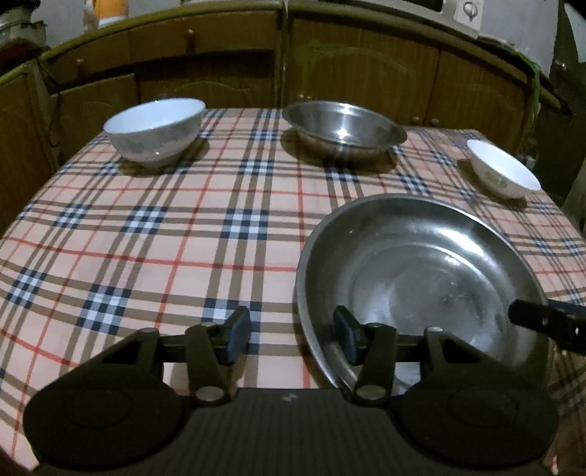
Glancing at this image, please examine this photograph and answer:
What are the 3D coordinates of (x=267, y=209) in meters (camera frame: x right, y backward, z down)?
(-0.023, -0.256, -0.038)

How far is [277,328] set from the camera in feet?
0.568

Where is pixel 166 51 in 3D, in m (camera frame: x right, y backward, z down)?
(-0.298, -0.470, -0.473)

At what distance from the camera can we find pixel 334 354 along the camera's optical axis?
0.147 meters

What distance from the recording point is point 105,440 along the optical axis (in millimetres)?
35

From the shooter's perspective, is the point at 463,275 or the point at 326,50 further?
the point at 326,50

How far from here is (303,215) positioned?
25.3 centimetres

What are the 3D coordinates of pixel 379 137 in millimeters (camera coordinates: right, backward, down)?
(127, -357, -163)

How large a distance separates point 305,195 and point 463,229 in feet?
0.530

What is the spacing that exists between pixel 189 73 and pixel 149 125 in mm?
363

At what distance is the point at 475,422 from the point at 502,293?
0.664 ft

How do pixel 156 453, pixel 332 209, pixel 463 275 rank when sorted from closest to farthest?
pixel 156 453 → pixel 463 275 → pixel 332 209

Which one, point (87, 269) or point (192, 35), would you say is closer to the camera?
point (87, 269)

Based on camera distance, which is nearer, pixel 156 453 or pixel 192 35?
pixel 156 453

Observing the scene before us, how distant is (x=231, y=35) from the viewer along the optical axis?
1.503 feet

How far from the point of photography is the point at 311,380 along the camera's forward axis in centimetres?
15.0

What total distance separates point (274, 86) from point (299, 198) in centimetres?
45.7

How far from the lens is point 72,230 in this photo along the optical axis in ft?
0.697

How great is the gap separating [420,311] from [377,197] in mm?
99

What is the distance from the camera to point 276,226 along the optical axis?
241 mm

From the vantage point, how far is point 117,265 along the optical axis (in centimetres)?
19.4

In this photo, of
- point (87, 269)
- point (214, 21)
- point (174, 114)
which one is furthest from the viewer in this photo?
point (214, 21)
